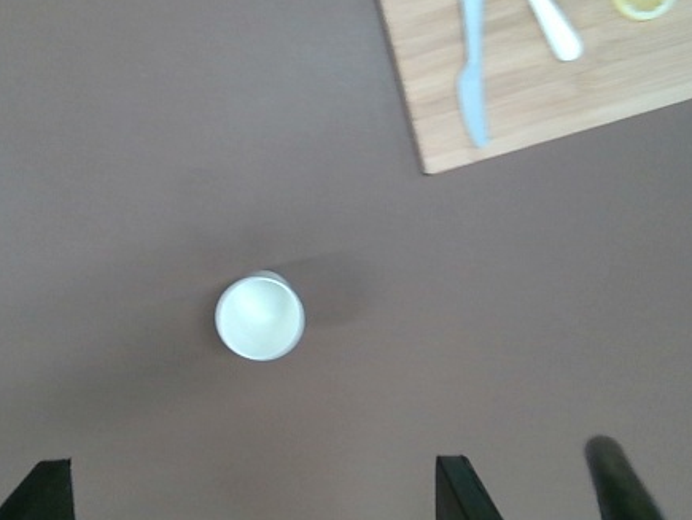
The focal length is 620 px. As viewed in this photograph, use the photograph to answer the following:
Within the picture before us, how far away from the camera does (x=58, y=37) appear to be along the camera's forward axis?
0.564 meters

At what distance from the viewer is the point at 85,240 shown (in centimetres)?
60.4

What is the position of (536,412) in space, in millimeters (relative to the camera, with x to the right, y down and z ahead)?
(203, 163, 680)

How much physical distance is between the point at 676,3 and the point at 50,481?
0.667m

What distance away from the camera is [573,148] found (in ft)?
2.060

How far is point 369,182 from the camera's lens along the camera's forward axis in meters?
0.617

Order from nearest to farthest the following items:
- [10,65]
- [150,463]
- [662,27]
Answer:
1. [10,65]
2. [662,27]
3. [150,463]

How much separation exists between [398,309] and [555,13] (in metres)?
0.323

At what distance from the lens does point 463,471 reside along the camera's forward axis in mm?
137

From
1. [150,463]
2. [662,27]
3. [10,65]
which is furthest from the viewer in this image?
[150,463]

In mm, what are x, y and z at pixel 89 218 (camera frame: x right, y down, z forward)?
(-258, -42, 600)

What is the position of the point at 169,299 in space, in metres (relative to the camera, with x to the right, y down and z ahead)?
(-0.182, 0.041, 0.622)

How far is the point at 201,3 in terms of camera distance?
0.570m

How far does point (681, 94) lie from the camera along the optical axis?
61.8 centimetres

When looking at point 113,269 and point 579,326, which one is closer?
point 113,269

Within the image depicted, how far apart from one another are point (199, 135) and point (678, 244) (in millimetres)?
499

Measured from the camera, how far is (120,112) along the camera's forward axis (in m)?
0.583

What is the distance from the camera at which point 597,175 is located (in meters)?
0.635

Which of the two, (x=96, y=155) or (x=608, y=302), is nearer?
(x=96, y=155)

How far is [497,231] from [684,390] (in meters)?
0.273

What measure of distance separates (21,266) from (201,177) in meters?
0.207

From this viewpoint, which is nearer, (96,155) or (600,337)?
(96,155)

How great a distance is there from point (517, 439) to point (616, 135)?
1.091 ft
